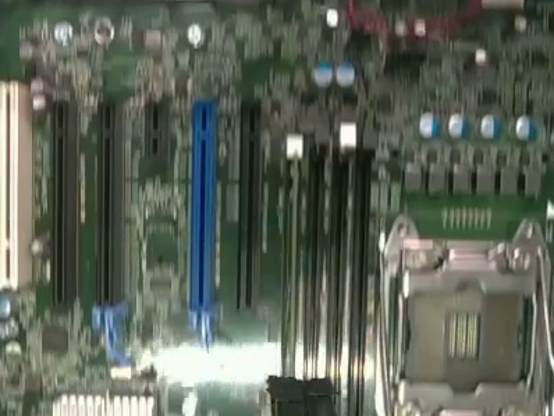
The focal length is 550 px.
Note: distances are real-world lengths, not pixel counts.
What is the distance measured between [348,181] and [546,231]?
91mm

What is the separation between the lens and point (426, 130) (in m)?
0.232

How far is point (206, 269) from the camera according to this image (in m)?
0.240

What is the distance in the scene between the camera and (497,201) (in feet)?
0.793

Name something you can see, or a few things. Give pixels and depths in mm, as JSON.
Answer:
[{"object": "silver-framed socket", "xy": [464, 333], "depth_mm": 244}]

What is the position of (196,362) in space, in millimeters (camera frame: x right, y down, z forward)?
(-36, 69, 247)

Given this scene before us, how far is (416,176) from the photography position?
23.5 cm

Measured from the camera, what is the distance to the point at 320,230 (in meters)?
0.242

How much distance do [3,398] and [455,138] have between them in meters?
0.235

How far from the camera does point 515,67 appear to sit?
9.38 inches

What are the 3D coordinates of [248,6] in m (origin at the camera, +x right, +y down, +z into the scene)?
(-0.012, -0.088, 0.236)

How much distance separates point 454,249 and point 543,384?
0.242 ft

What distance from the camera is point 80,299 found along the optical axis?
0.246m

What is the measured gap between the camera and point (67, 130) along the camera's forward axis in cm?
23.7

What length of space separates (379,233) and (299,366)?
0.227 feet
